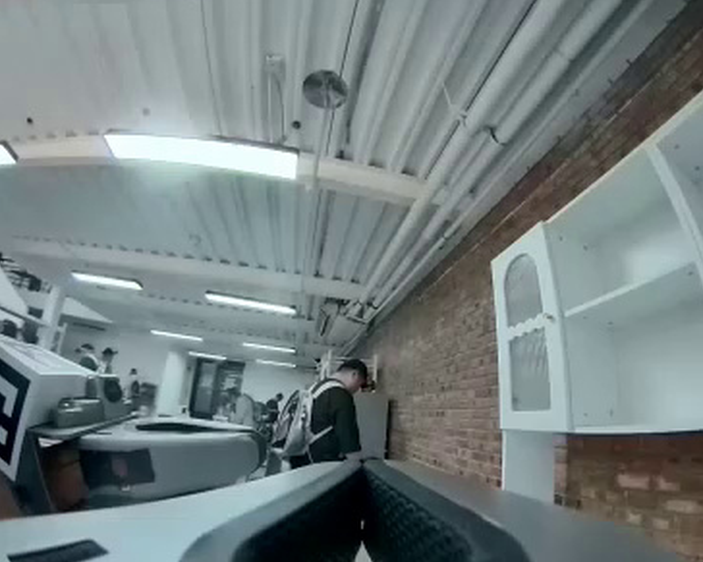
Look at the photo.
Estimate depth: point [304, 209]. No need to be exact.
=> 2.5m.
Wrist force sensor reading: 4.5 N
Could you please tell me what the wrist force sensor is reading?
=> The wrist force sensor is reading 4.5 N.
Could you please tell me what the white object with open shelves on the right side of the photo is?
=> It is a white wall cabinet with open shelves and a door standing open.
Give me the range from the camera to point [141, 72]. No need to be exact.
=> 1.4m.
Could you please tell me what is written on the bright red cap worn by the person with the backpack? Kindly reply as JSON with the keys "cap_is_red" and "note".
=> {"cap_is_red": false, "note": "The cap worn by the person with the backpack looks black or dark, not bright red, and no writing can be made out on it."}
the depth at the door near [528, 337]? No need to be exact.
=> 0.8m.
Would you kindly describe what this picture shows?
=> The picture shows a large indoor room with a white ceiling, pipes and bright lights, where a person in dark clothing with a backpack stands near a wall and other people are in the background.
